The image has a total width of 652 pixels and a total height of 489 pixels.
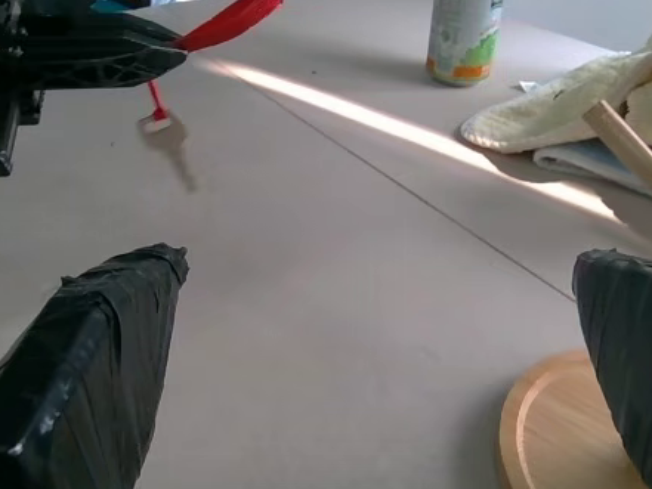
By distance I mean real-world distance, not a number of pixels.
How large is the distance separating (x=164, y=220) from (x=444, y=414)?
0.678ft

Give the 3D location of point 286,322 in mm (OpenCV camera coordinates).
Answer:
(-21, 40, 301)

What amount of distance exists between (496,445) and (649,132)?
238 millimetres

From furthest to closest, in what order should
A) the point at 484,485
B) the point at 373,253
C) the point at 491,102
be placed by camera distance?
the point at 491,102 → the point at 373,253 → the point at 484,485

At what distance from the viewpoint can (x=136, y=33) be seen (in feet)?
0.850

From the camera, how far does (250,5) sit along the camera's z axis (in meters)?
0.248

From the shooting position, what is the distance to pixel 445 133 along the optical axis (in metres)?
0.473

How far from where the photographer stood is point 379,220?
377mm

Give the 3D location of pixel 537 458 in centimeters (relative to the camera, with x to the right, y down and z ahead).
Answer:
(8.1, 8.2, 22.8)

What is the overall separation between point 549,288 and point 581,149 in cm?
14.4

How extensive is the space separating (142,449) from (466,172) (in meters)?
0.377

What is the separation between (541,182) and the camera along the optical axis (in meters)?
0.419

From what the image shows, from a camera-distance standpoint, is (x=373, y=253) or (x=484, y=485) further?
(x=373, y=253)

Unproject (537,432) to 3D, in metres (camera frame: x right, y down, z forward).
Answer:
(0.084, 0.075, 0.237)

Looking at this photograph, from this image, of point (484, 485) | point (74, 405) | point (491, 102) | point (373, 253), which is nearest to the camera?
point (74, 405)

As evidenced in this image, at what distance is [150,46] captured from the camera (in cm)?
25.5

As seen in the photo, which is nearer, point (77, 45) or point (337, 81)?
point (77, 45)

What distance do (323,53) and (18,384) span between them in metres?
0.583

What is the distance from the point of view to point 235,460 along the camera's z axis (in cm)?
24.1

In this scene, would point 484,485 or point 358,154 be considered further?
point 358,154

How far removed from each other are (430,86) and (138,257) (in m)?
0.493

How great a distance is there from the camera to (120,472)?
7.4 centimetres

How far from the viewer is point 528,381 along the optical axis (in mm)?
250
